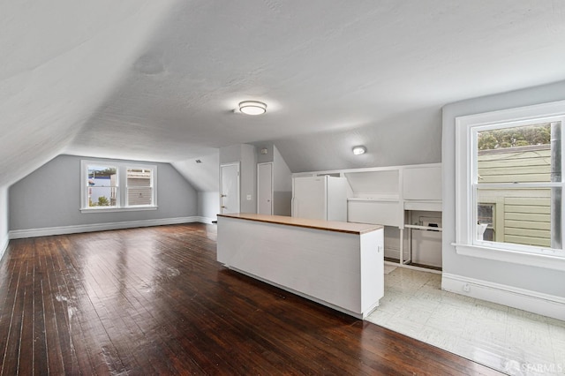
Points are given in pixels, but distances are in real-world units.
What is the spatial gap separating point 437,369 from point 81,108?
383 centimetres

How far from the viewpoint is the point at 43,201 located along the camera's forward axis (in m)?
6.95

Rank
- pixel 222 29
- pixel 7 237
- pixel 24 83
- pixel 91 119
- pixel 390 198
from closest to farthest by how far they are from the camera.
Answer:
pixel 24 83
pixel 222 29
pixel 91 119
pixel 390 198
pixel 7 237

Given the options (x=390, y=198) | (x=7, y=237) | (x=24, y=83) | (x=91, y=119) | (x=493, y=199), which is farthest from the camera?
(x=7, y=237)

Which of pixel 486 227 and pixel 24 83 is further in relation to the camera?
pixel 486 227

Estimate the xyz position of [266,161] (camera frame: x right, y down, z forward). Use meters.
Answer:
(-0.36, -0.59, 5.79)

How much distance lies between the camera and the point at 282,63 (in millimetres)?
2111

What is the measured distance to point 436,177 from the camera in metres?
3.96

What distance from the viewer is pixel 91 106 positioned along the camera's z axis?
2838 millimetres

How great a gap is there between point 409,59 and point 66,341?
3537 millimetres

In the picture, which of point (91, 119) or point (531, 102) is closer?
point (531, 102)

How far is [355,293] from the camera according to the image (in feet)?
8.15

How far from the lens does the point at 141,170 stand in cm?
860

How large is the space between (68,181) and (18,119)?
6.95 m

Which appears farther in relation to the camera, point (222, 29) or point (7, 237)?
point (7, 237)

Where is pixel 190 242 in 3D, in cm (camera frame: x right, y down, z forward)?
(-214, 126, 611)

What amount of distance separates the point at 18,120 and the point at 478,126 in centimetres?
417

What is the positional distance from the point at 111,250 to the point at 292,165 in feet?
13.5

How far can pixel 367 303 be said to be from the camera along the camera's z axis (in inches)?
99.9

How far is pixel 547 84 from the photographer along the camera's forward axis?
2.54m

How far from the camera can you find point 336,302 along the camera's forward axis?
2.62 meters

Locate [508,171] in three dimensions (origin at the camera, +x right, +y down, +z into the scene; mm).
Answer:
(2510, -181, 2916)

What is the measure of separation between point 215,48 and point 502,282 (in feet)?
11.8
